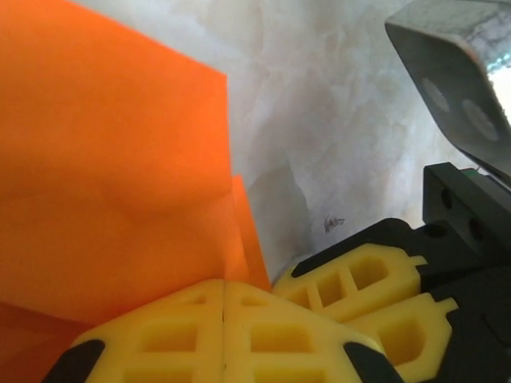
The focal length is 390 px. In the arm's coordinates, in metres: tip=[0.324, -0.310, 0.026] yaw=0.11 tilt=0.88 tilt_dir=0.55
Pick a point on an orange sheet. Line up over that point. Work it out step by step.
Orange sheet: at (77, 195)
Going straight down, the gripper lands at: (223, 300)
Offset right in the picture ≈ -0.031 m
Offset up in the picture ≈ 0.030 m
Picture right, in the arm's axes = (cos(yaw), sin(yaw)) = (cos(0.11), sin(0.11)) = (0.994, 0.110)
Picture up, in the arm's axes = (-sin(yaw), cos(yaw)) = (-0.110, 0.994)
Move = offset right × picture right + offset up × picture up = -0.031 × (0.994, 0.110) + 0.030 × (-0.110, 0.994) = (-0.034, 0.026) m
Target = tip + move = (0.324, -0.310) + (-0.034, 0.026) = (0.290, -0.284) m
Distance to move = √((-0.034)² + 0.026²) = 0.043 m
Lined up before the move (within 0.02 m)? 0.043 ≥ 0.02, so no
